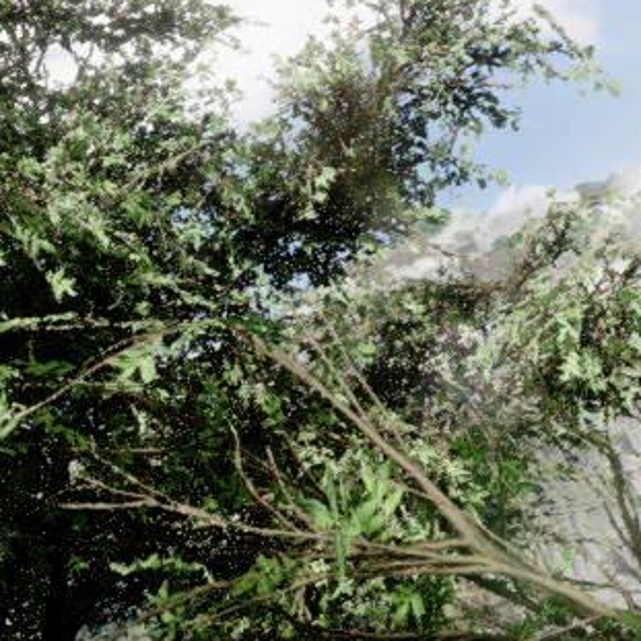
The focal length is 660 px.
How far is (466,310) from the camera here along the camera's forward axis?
7.44m

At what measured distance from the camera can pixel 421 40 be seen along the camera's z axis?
177 inches

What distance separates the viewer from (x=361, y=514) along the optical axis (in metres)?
1.51

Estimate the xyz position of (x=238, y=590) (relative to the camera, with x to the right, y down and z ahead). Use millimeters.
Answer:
(-150, 546, 1424)

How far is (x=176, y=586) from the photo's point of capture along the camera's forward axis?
19.0 ft

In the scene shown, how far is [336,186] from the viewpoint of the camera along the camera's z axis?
4.51 m

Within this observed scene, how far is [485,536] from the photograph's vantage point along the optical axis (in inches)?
63.4

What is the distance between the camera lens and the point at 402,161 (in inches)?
177

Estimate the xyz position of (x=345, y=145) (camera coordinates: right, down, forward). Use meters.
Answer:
(0.20, -1.15, 4.27)

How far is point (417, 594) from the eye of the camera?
1.55m

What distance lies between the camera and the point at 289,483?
169 cm
